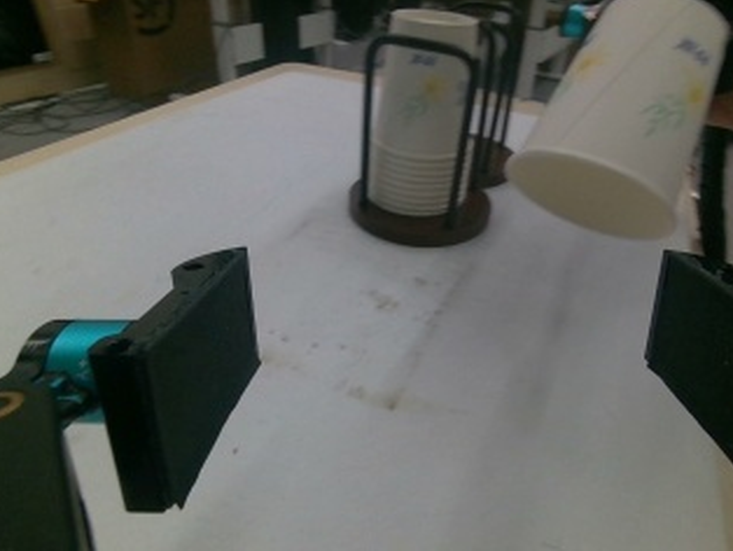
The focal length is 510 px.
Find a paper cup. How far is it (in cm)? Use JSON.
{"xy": [601, 115], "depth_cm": 17.7}
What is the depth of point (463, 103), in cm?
32.1
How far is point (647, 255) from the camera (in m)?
0.361
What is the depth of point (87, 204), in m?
0.362
